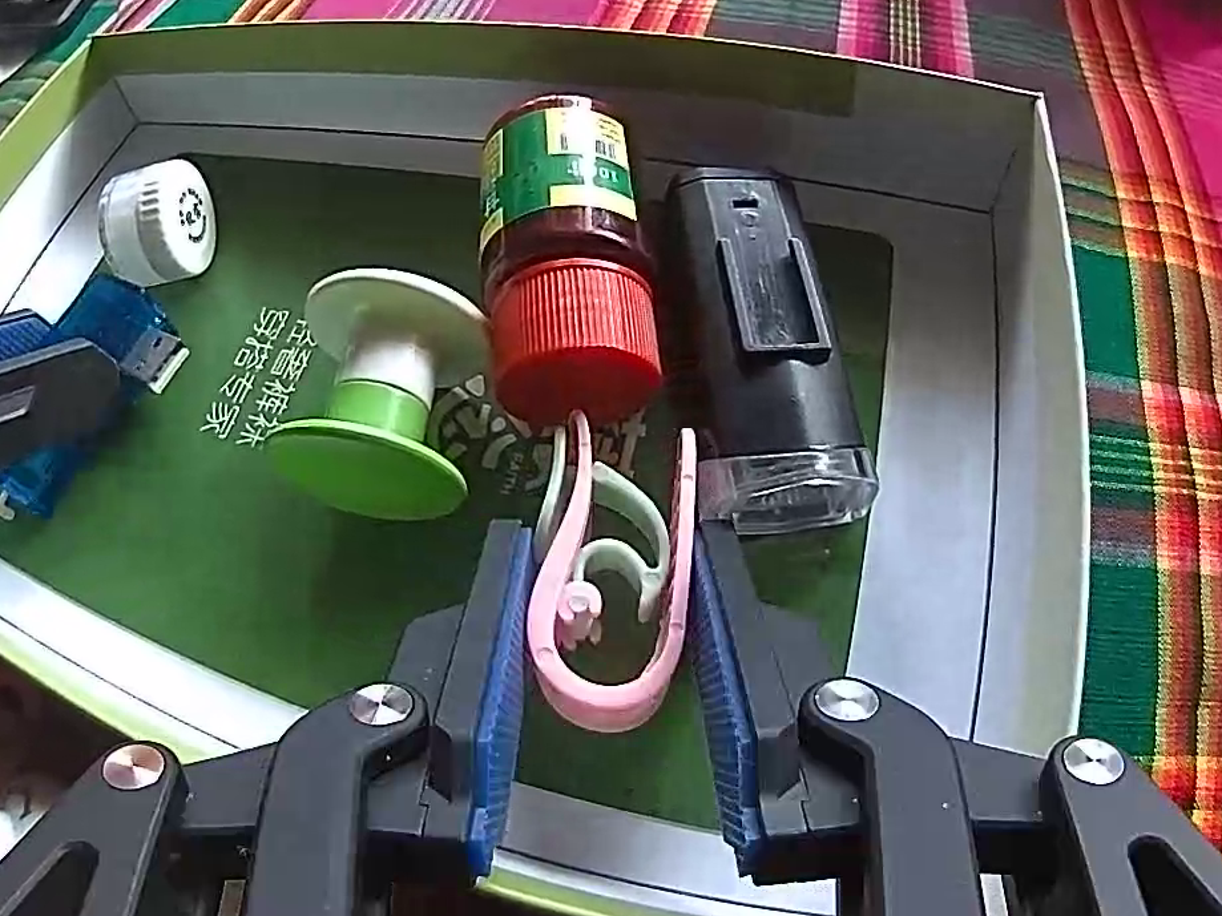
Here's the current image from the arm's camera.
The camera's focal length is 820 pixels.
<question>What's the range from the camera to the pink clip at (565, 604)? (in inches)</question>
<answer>Estimated at 4.2 in.</answer>
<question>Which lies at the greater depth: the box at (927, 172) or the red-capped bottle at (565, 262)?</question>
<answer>The box, it's more distant.</answer>
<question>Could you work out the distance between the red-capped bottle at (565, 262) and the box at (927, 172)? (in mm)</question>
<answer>roughly 82 mm</answer>
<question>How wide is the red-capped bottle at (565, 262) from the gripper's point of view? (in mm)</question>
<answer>Around 27 mm across.</answer>
